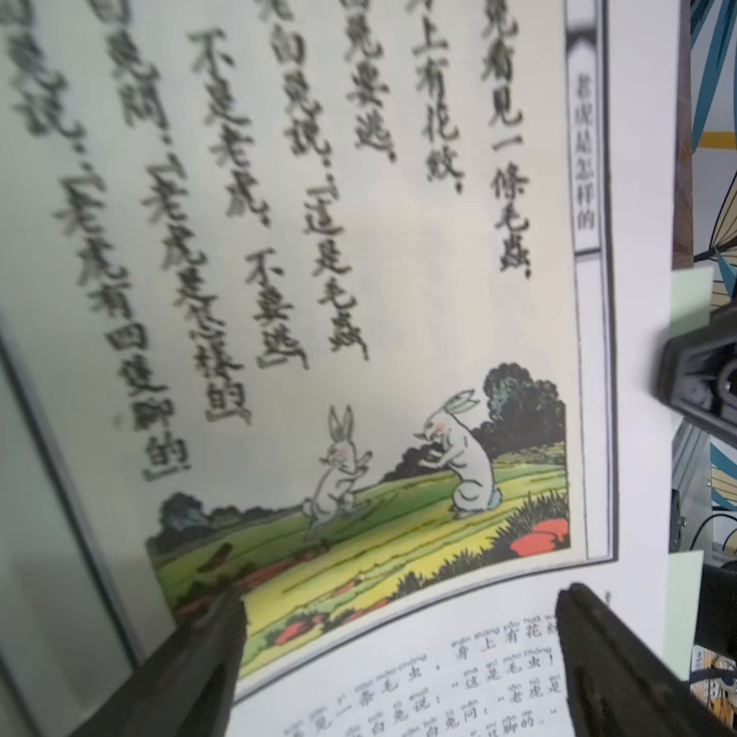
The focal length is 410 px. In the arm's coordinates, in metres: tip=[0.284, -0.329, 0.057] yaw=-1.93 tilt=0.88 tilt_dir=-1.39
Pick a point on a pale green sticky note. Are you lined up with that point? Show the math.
Pale green sticky note: pixel (677, 638)
Spot straight below the gripper: (376, 585)
Offset right in the picture: about 0.111 m
Offset up in the picture: about -0.048 m
Picture right, in the arm's axes = (cos(yaw), sin(yaw)) = (cos(-1.93), sin(-1.93)) = (-0.352, -0.936)
Picture up, in the arm's axes = (-sin(yaw), cos(yaw)) = (0.936, -0.352)
Move = offset right * picture right + offset up * picture up = 0.111 * (-0.352, -0.936) + (-0.048) * (0.936, -0.352) = (-0.084, -0.087) m
Goal = tip + move = (0.284, -0.329) + (-0.084, -0.087) = (0.200, -0.416) m
Distance to move = sqrt((-0.084)^2 + (-0.087)^2) = 0.121 m
Lined up (within 0.02 m)? 0.121 >= 0.02, so no
